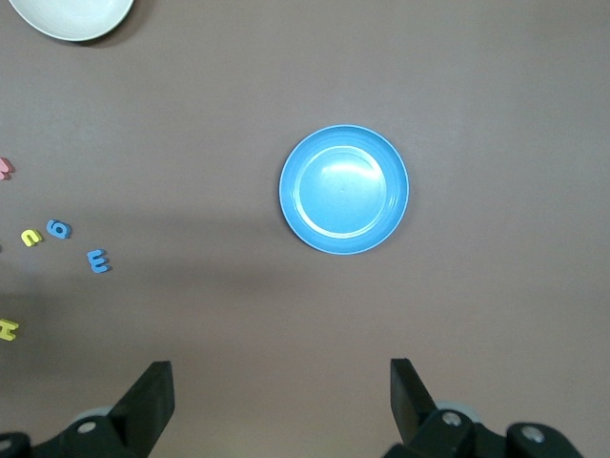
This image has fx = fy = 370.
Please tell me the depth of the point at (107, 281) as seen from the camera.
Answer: 0.609 m
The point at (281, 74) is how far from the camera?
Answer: 0.562 m
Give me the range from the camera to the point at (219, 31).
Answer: 0.553 m
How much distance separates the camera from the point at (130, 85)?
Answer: 0.565 m
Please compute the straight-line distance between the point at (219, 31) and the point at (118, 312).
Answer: 0.481 m
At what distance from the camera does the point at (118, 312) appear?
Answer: 0.617 m
